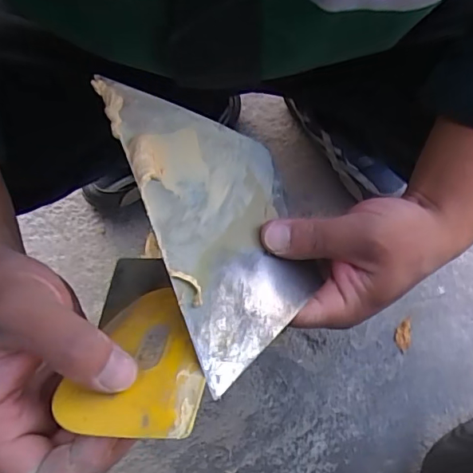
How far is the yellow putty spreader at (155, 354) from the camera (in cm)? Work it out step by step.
Edges: (56, 389), (204, 389)
Real size: about 7.3 cm
Size in the image = 204 - 56 = 148 px
Focal length: about 490 px
Depth = focal length * real size / size in the image = 490 * 7.3 / 148 = 24.2 cm
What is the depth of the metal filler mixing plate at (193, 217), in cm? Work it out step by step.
Edges: (95, 76), (218, 399)
Real size: about 19.7 cm
Size in the image = sqrt((218 - 95)^2 + (399 - 76)^2) = 346 px
Depth = focal length * real size / size in the image = 490 * 19.7 / 346 = 27.9 cm
